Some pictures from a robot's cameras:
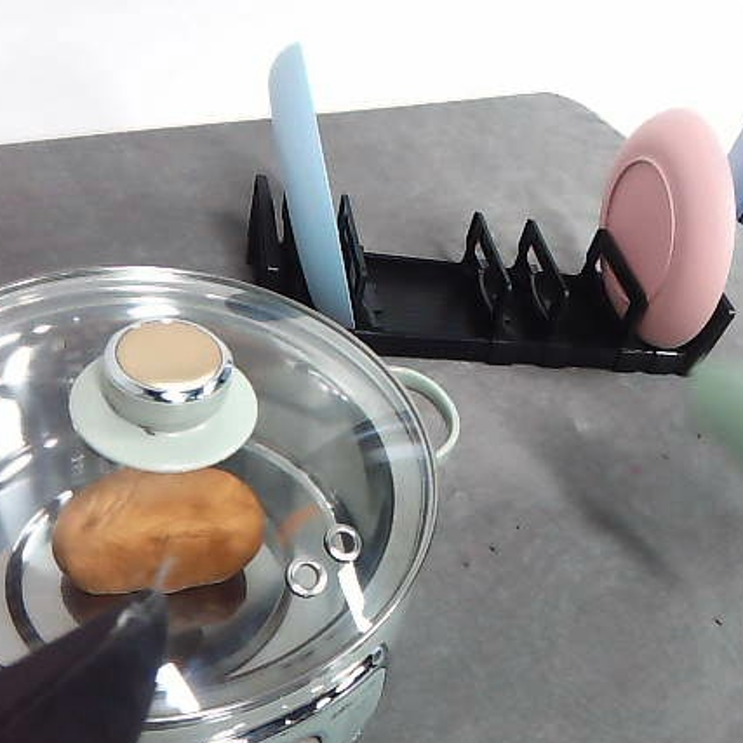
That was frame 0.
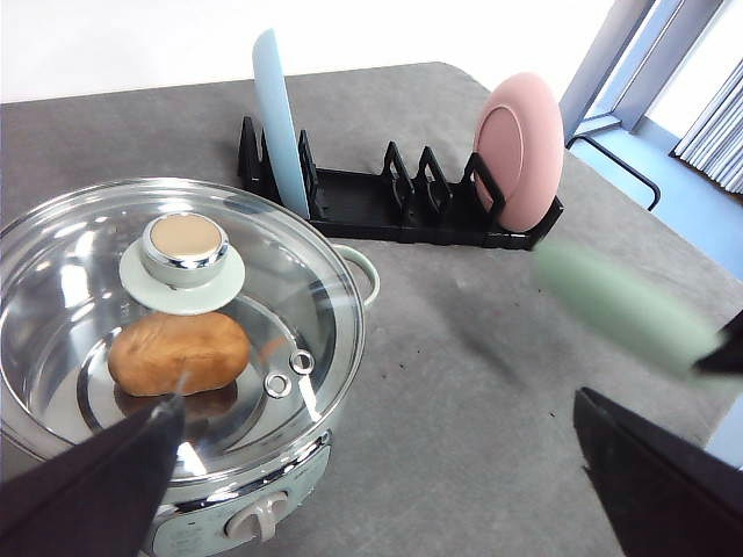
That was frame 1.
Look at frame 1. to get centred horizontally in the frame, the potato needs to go right.
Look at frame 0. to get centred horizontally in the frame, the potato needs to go right.
